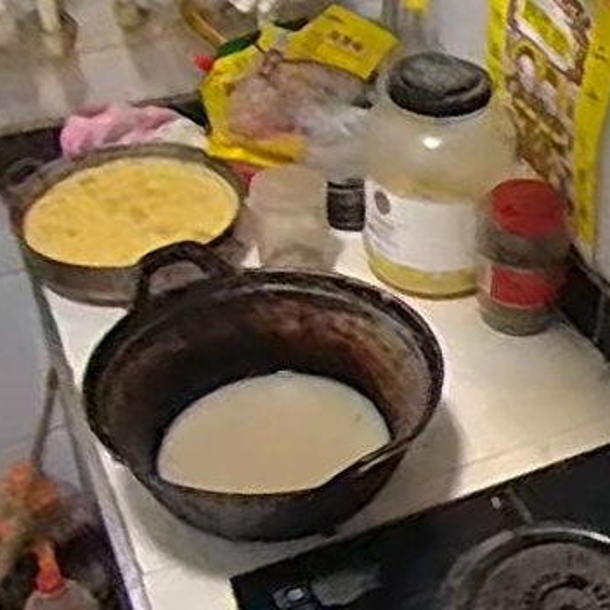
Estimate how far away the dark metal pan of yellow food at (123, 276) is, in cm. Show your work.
Opposite edges: (10, 220), (238, 220)
True size: about 27.4 cm
Size in pixels = 238 - 10 = 228 px
Focal length: about 1120 px
Distance from the camera = focal length * true size / size in pixels = 1120 * 27.4 / 228 = 134.6 cm
